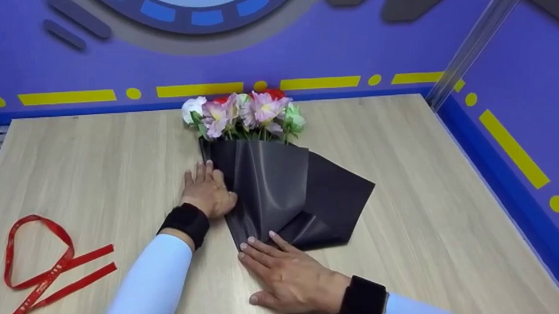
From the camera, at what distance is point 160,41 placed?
66.2 centimetres

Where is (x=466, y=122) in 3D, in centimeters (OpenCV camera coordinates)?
(49.3, -8.9, 89.2)

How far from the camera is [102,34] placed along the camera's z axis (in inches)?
24.09

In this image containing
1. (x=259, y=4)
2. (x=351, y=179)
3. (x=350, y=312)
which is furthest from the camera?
(x=351, y=179)

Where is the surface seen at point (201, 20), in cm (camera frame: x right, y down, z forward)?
(-16.3, -28.5, 64.1)

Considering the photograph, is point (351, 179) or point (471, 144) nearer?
point (351, 179)

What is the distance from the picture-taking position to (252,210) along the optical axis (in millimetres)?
627

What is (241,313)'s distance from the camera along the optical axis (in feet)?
1.687

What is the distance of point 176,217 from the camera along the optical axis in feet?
1.574

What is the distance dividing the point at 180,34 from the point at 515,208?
33.55 inches

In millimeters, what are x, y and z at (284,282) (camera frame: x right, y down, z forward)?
(8, 206, 499)

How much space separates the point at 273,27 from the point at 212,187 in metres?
0.385

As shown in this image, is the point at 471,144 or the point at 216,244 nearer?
the point at 216,244

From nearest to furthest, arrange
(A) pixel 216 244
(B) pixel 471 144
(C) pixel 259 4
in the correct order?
(A) pixel 216 244 → (C) pixel 259 4 → (B) pixel 471 144

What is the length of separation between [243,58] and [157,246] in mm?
500

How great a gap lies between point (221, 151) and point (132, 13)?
332 millimetres

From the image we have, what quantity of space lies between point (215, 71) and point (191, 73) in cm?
6.0

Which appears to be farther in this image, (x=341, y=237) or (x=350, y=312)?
(x=341, y=237)

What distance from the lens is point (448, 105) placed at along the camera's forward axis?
3.116 feet

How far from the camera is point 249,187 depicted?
647 millimetres

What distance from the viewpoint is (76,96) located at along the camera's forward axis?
27.77 inches

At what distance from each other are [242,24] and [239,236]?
450 mm

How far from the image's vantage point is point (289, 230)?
1.989 feet
